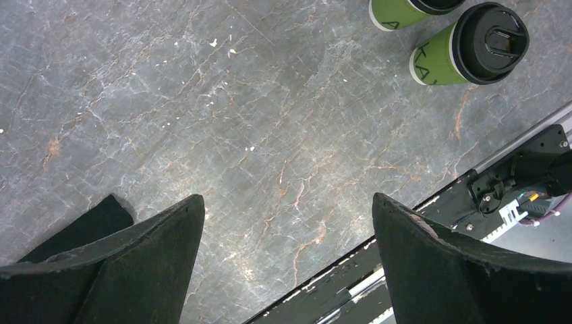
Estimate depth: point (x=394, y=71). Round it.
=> 17 inches
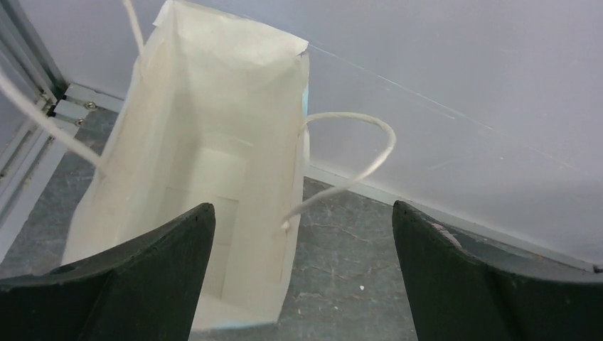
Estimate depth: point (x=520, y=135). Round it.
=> 14 inches
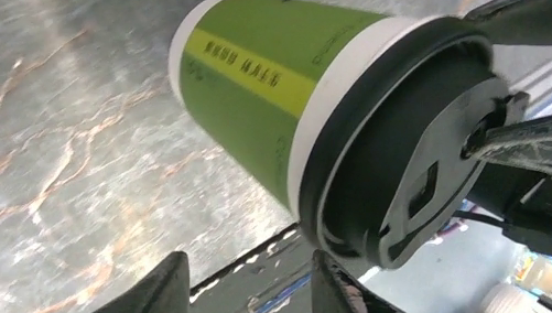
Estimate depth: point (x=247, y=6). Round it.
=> 7 inches
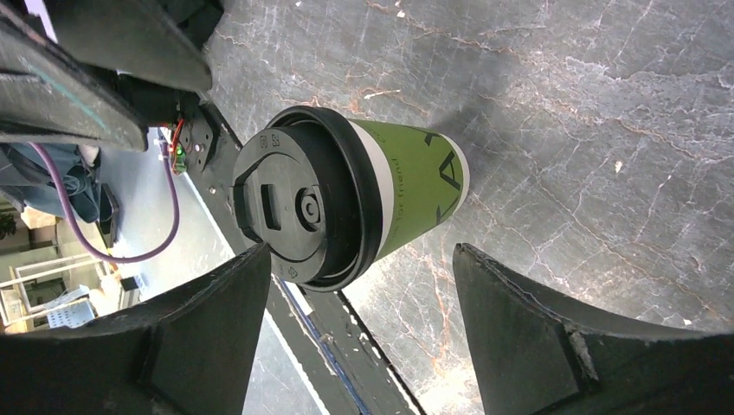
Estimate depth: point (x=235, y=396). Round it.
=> 4 inches
